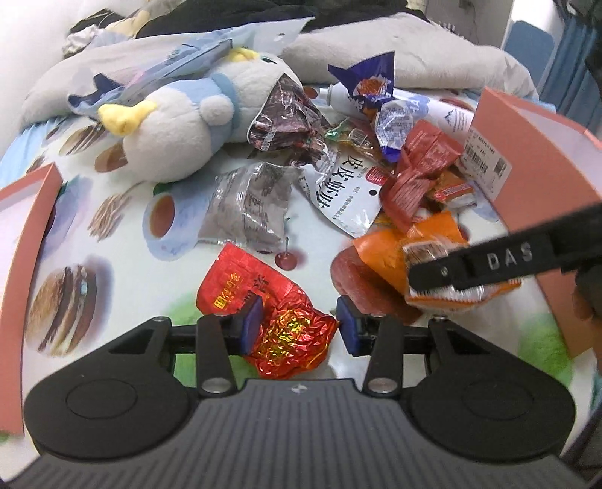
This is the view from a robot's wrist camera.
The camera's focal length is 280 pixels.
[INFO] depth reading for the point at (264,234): 218 millimeters
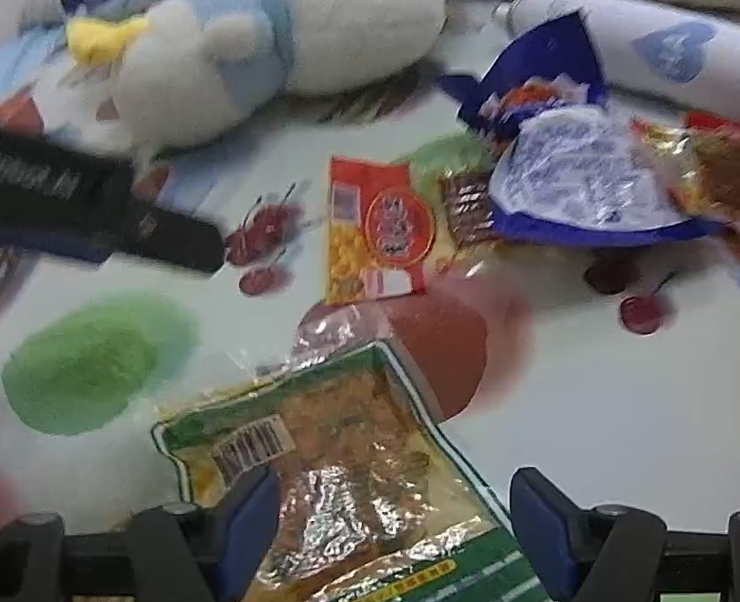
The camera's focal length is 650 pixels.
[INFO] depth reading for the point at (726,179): 281 millimeters
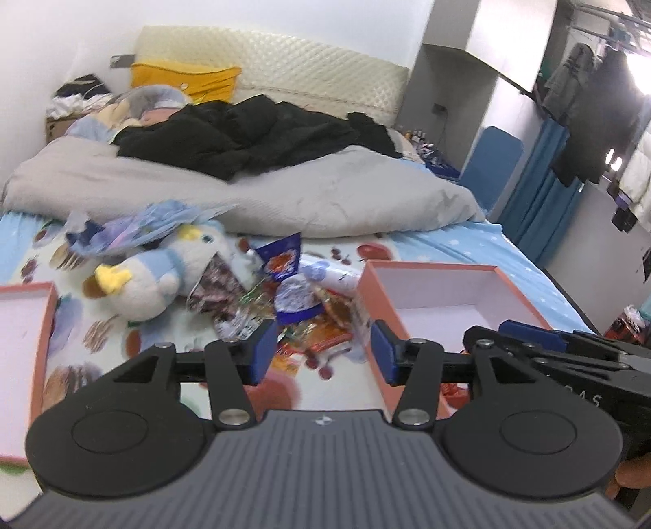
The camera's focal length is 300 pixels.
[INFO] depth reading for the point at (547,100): 1144 millimeters
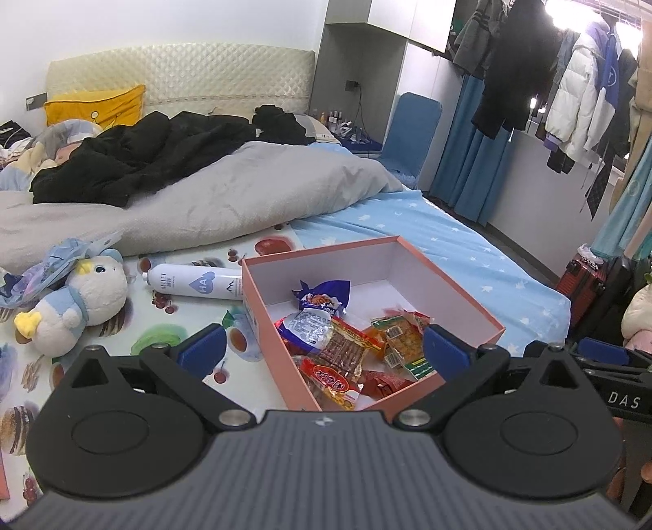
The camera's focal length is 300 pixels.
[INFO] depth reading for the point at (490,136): 1410 millimeters
